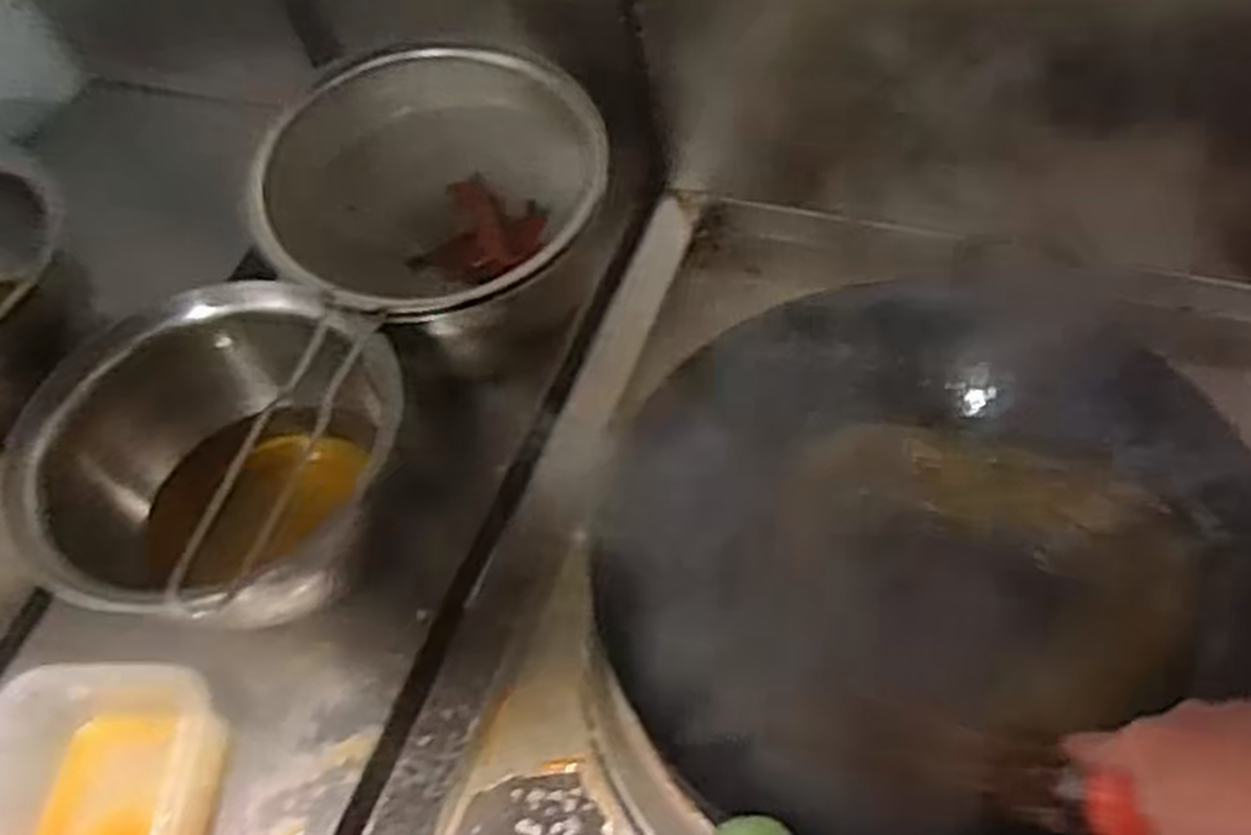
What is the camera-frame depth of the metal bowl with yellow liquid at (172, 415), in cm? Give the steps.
Opposite edges: (3, 449), (393, 449)
Real span parallel to the image plane ≈ 27.9 cm
Span in pixels = 393 − 3 = 390 px
Focal length ≈ 1030 px
Depth = focal length × real span / span in pixels = 1030 × 27.9 / 390 = 73.7 cm
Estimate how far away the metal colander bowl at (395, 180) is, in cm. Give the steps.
Opposite edges: (246, 183), (607, 183)
Real span parallel to the image plane ≈ 29.0 cm
Span in pixels = 607 − 246 = 361 px
Depth = focal length × real span / span in pixels = 1030 × 29.0 / 361 = 82.7 cm
